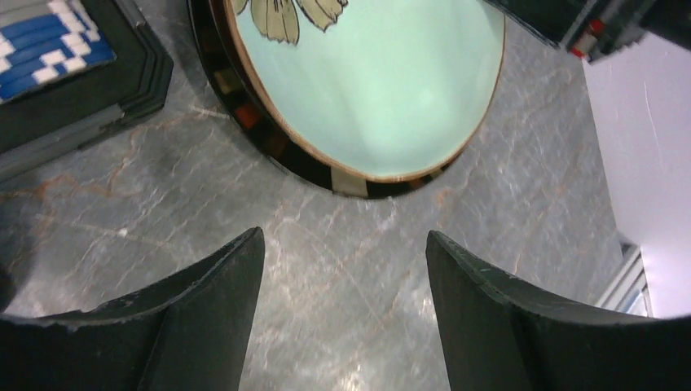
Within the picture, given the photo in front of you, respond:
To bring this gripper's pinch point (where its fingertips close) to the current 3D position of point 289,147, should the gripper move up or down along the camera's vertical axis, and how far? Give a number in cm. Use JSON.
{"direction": "up", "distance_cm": 4.6}

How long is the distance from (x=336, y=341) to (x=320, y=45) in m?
0.201

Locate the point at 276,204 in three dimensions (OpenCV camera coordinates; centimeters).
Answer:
(-4.8, 0.5, 22.6)

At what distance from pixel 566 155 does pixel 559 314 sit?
39.3 centimetres

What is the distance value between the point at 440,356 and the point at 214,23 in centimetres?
30.6

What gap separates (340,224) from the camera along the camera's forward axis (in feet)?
0.824

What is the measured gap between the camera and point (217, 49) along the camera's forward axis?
0.175 metres

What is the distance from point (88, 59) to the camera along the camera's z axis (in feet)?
0.386

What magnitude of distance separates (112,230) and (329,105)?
0.441 feet

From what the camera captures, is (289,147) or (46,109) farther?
(289,147)

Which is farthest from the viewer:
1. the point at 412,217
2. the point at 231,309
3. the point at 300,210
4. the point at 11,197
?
the point at 412,217

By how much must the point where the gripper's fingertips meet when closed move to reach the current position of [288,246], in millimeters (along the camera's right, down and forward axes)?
(-39, 14, 83)

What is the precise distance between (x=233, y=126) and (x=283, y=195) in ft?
0.172

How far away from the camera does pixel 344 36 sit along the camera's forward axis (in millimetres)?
209

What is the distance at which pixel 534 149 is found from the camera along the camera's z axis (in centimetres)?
36.4

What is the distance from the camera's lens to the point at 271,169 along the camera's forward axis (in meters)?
0.222

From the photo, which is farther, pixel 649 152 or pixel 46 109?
pixel 649 152

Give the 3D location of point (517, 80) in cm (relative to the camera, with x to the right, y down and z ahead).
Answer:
(16.2, -11.3, 34.0)

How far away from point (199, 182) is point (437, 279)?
14.4 cm

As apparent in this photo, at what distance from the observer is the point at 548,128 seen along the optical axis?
374mm

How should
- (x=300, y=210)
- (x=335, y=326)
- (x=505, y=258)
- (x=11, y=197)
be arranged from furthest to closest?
1. (x=505, y=258)
2. (x=335, y=326)
3. (x=300, y=210)
4. (x=11, y=197)

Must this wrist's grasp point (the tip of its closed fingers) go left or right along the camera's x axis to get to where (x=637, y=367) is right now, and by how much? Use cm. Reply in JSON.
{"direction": "right", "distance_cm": 3.9}

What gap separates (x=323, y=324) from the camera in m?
0.251

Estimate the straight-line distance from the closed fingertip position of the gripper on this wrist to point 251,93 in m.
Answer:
0.086

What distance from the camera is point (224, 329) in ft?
0.329

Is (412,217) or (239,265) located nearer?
(239,265)

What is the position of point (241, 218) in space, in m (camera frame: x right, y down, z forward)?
(-0.067, 0.013, 0.215)
